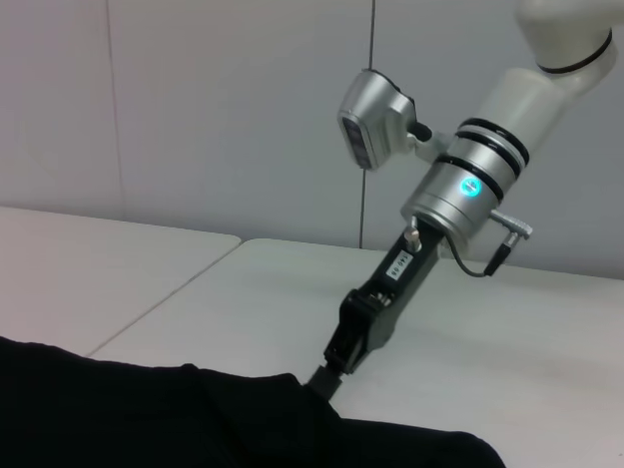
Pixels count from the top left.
Question: Does the spot at pixel (273, 164) appear deeper in the image than the black shirt located at (145, 423)?
Answer: yes

Question: In this picture, how far from the camera is the spot at pixel (492, 206) (m)?
Answer: 0.462

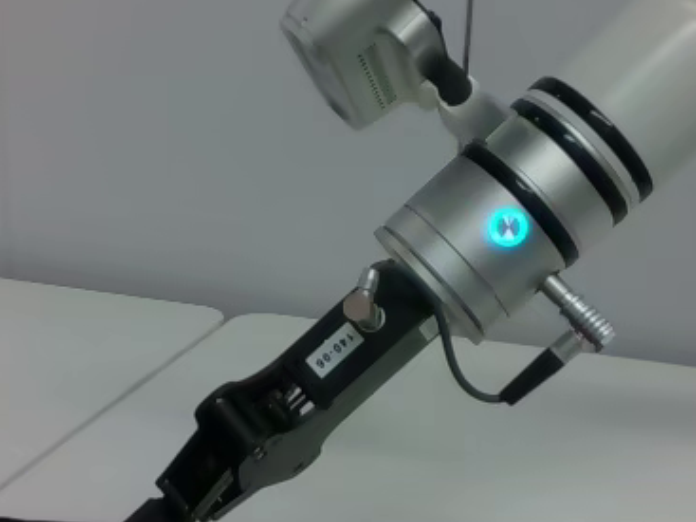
Question: Does the spot at pixel (353, 382) appear deeper in the image than the spot at pixel (647, 321)?
Answer: no

Question: In this picture, how far from the camera is the spot at pixel (662, 40) (m)?
Answer: 0.459

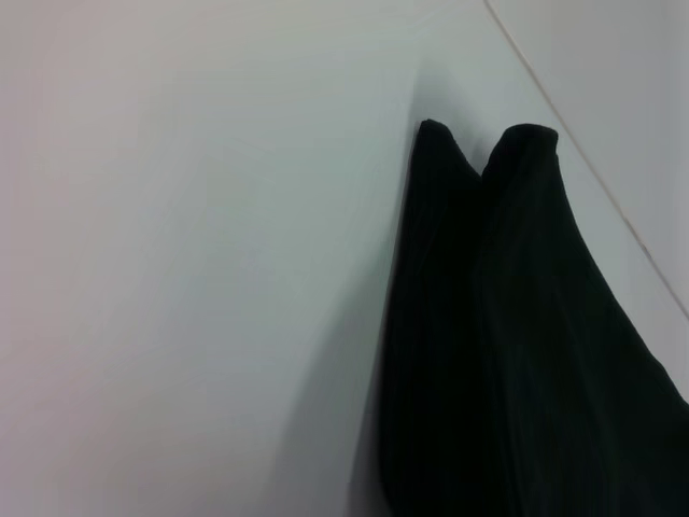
Question: Does the spot at pixel (69, 15) appear deeper in the image than the shirt located at (517, 345)?
Answer: no

Question: In this picture, how far from the camera is the spot at pixel (221, 140) (m)?
Answer: 0.171

